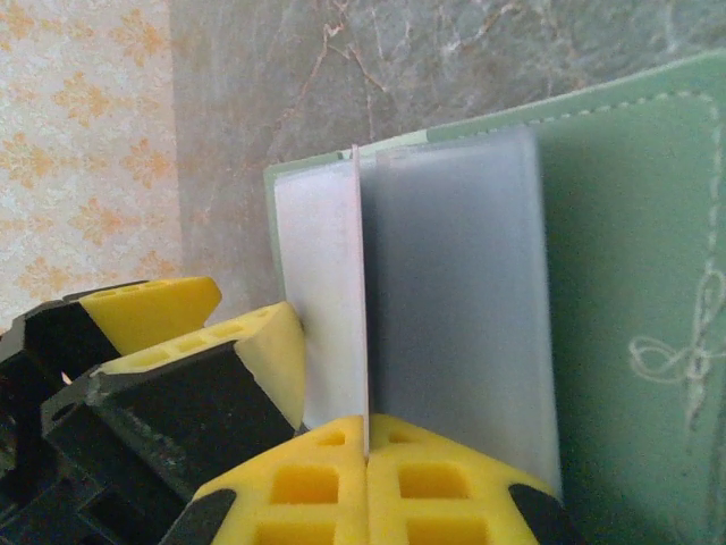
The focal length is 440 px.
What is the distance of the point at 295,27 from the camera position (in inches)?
6.56

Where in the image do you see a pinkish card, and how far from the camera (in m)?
(330, 284), 0.132 m

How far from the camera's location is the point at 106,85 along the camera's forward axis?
1.659 ft

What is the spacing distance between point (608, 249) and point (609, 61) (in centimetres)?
2.7

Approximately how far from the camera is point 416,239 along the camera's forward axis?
0.093 meters

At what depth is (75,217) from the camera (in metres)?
0.532

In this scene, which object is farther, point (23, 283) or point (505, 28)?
point (23, 283)

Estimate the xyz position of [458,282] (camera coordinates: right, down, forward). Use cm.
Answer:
(1.7, 0.3, 8.5)

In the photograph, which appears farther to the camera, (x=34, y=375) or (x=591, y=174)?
(x=34, y=375)

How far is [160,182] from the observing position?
1.852ft

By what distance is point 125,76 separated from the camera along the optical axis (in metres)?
0.511

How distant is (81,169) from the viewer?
52.0 cm

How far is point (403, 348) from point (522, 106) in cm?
5.6

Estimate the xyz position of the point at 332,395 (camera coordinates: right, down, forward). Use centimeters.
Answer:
(-1.1, 4.1, 14.2)

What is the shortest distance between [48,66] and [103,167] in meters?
0.115

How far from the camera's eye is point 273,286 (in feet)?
0.729

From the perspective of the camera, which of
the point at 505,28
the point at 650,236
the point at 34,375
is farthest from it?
the point at 34,375
